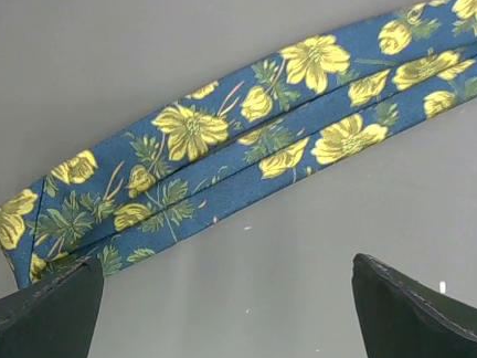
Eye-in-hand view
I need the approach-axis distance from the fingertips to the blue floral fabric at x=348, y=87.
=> 0.157 metres.
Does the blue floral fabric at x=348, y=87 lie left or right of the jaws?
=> Right.
